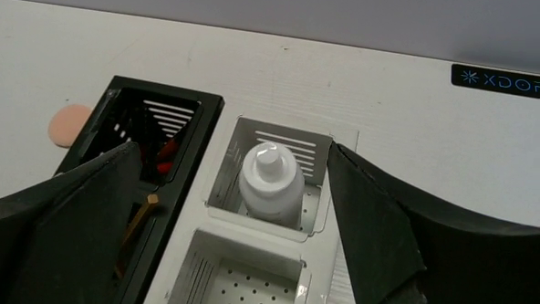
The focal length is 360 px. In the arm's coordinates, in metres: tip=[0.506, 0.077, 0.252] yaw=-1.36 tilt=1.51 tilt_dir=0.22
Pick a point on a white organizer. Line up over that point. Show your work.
White organizer: pixel (240, 289)
Where the gripper would land: (257, 229)
Offset right in the image ≈ -0.026 m
Offset up in the image ≈ -0.020 m
Image right, in the arm's axes = (cos(yaw), sin(yaw)) = (cos(-1.36), sin(-1.36)) = (0.209, -0.978)
Image up, in the arm's axes = (-sin(yaw), cos(yaw)) = (0.978, 0.209)
Move = offset right * image right + offset up * image up = -0.026 * (0.209, -0.978) + (-0.020) * (0.978, 0.209) = (-0.025, 0.021) m
Goal = tip + move = (0.506, 0.077) + (-0.025, 0.021) = (0.481, 0.098) m
Distance to move = sqrt((-0.025)^2 + 0.021^2) = 0.033 m
Lined up before moving (within 0.02 m)? 0.033 >= 0.02, so no
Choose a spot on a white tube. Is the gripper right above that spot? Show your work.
White tube: pixel (271, 179)
Where the gripper would land: (257, 229)
Offset right in the image ≈ 0.012 m
Offset up in the image ≈ 0.018 m
Image right, in the arm's axes = (cos(yaw), sin(yaw)) = (cos(-1.36), sin(-1.36)) = (0.209, -0.978)
Image up, in the arm's axes = (-sin(yaw), cos(yaw)) = (0.978, 0.209)
Move = offset right * image right + offset up * image up = 0.012 * (0.209, -0.978) + 0.018 * (0.978, 0.209) = (0.020, -0.008) m
Goal = tip + move = (0.506, 0.077) + (0.020, -0.008) = (0.526, 0.069) m
Distance to move = sqrt(0.020^2 + (-0.008)^2) = 0.022 m
Lined up (within 0.02 m)? 0.022 >= 0.02, so no
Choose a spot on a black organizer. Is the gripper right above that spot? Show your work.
Black organizer: pixel (185, 172)
Where the gripper would land: (257, 229)
Offset right in the image ≈ -0.052 m
Offset up in the image ≈ 0.043 m
Image right, in the arm's axes = (cos(yaw), sin(yaw)) = (cos(-1.36), sin(-1.36)) = (0.209, -0.978)
Image up, in the arm's axes = (-sin(yaw), cos(yaw)) = (0.978, 0.209)
Move = offset right * image right + offset up * image up = -0.052 * (0.209, -0.978) + 0.043 * (0.978, 0.209) = (0.031, 0.060) m
Goal = tip + move = (0.506, 0.077) + (0.031, 0.060) = (0.537, 0.137) m
Distance to move = sqrt(0.031^2 + 0.060^2) = 0.068 m
Lined up (within 0.02 m)? 0.068 >= 0.02, so no
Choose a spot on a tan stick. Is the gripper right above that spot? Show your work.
Tan stick: pixel (143, 210)
Where the gripper would land: (257, 229)
Offset right in the image ≈ -0.077 m
Offset up in the image ≈ 0.012 m
Image right, in the arm's axes = (cos(yaw), sin(yaw)) = (cos(-1.36), sin(-1.36)) = (0.209, -0.978)
Image up, in the arm's axes = (-sin(yaw), cos(yaw)) = (0.978, 0.209)
Move = offset right * image right + offset up * image up = -0.077 * (0.209, -0.978) + 0.012 * (0.978, 0.209) = (-0.004, 0.078) m
Goal = tip + move = (0.506, 0.077) + (-0.004, 0.078) = (0.502, 0.155) m
Distance to move = sqrt((-0.004)^2 + 0.078^2) = 0.078 m
Lined up (within 0.02 m)? 0.078 >= 0.02, so no
